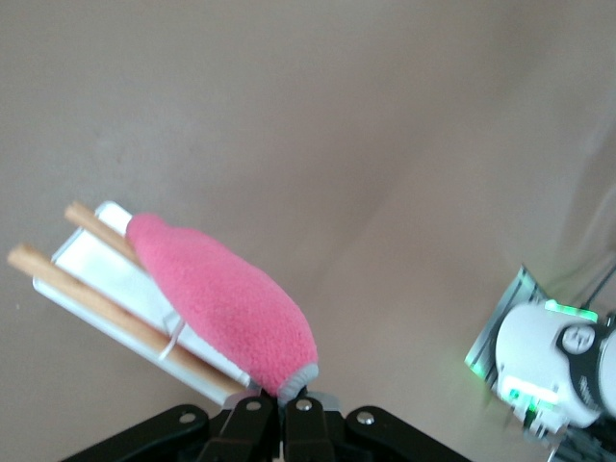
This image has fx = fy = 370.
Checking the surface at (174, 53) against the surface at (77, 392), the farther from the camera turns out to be the surface at (174, 53).
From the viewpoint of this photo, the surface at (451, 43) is 582 mm away.
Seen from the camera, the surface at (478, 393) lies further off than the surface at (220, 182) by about 134 mm.
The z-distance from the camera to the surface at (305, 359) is 135 mm.
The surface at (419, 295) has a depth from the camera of 525 mm.
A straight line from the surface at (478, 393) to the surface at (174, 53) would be 617 mm long.
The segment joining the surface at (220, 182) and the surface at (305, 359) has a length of 324 mm.
